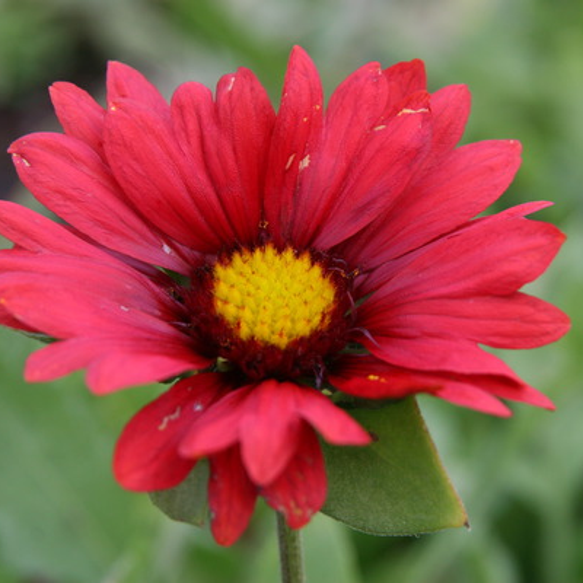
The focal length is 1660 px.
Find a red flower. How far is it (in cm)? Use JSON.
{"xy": [267, 267], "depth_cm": 22.5}
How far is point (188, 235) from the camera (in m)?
0.222
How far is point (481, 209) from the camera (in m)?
0.208
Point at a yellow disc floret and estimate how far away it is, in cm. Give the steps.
Location: (273, 295)
Opposite edges: (213, 284), (333, 305)
Size in pixels = √((333 - 213)² + (305 - 284)²) = 122 px
True size ≈ 1.6 cm
Distance from the camera = focal length · true size / size in pixels = 1660 · 1.6 / 122 = 21.8 cm
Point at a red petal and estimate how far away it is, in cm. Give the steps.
Location: (472, 319)
Opposite edges: (360, 318), (569, 324)
Size in pixels = √((569 - 360)² + (324 - 318)²) = 209 px
True size ≈ 2.5 cm
Distance from the camera = focal length · true size / size in pixels = 1660 · 2.5 / 209 = 19.9 cm
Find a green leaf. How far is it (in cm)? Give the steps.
Location: (392, 477)
Opposite edges: (349, 411), (432, 531)
Size in pixels = √((432 - 349)² + (531 - 411)²) = 146 px
True size ≈ 1.7 cm
Distance from the camera = focal length · true size / size in pixels = 1660 · 1.7 / 146 = 19.3 cm
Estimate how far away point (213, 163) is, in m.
0.218
